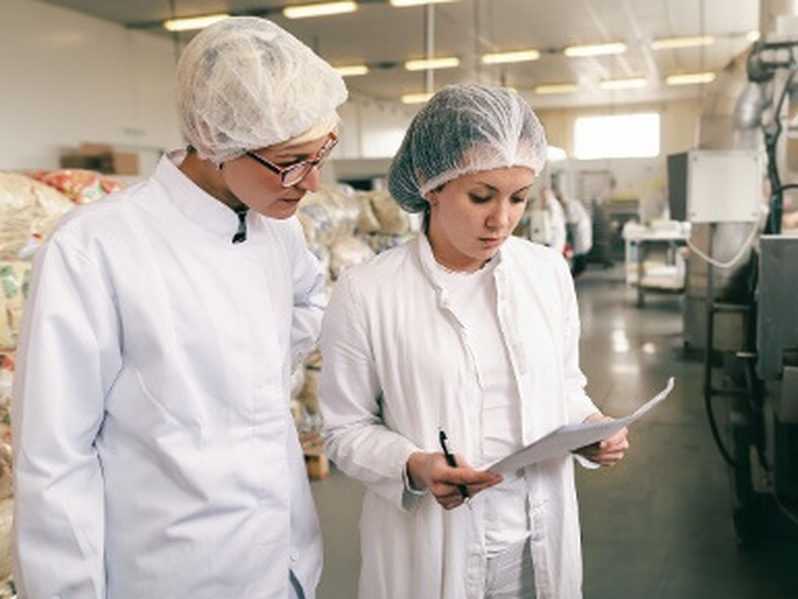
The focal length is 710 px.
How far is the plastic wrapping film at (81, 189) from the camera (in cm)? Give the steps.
Edges: (32, 178), (122, 183)
Actual span: about 28.1 cm
Span in the image = sqrt((122 - 32)^2 + (183 - 178)^2) = 90 px
Distance = focal length * actual span / span in the image = 710 * 28.1 / 90 = 221.7 cm
